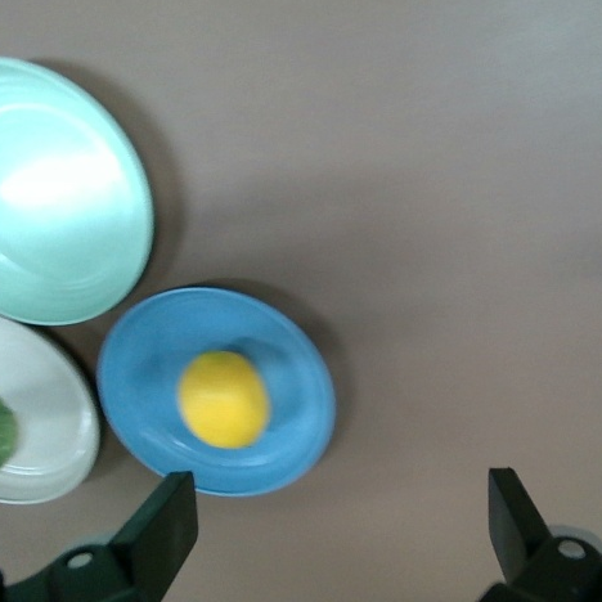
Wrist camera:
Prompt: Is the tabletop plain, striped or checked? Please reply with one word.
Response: Plain

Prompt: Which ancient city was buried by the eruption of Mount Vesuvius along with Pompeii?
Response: Herculaneum was buried along with Pompeii in AD 79.

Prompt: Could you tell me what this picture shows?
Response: Two dark gripper fingers reach in over a greyish-brown surface with a mint-green, a white and a blue dish, the blue one holding a yellow lemon-like item and the white one something green.

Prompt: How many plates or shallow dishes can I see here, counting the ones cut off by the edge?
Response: Three dishes

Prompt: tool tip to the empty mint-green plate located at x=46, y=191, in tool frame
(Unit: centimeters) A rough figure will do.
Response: 24 centimeters left, then 11 centimeters up, then 24 centimeters forward

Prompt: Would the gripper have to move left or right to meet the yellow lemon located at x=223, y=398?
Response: Left

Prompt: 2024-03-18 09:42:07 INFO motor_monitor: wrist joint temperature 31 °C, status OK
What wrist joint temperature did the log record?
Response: 31 °C

